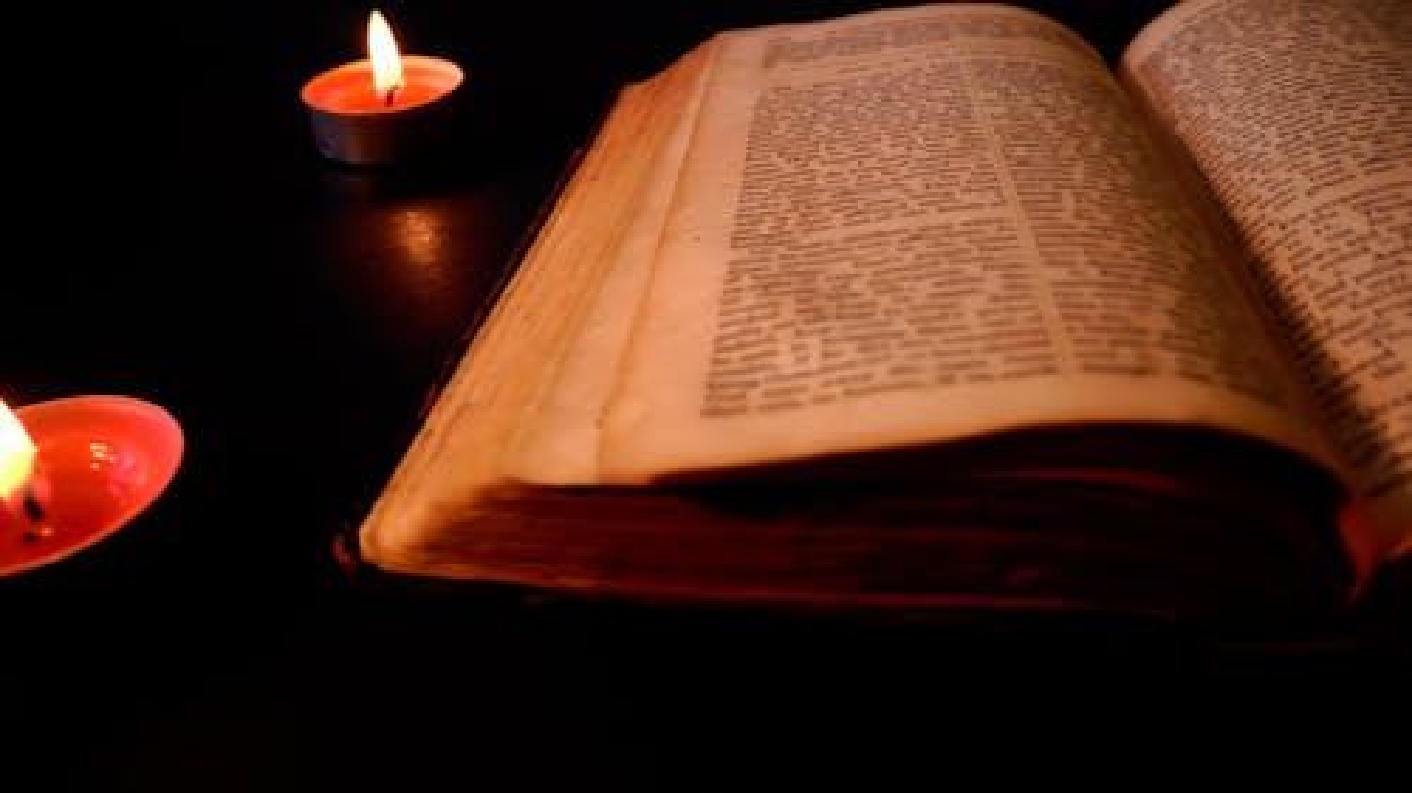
How long is the candle flame @ (385, 57), measured along its longest visible side? Use cm. Answer in JSON. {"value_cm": 2.2}
Tell me how wide the candle flame @ (385, 57) is. Use cm. Answer in JSON. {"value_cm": 0.7}
For the lit candle @ (379, 103), is its width over 6cm? Answer in JSON. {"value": false}
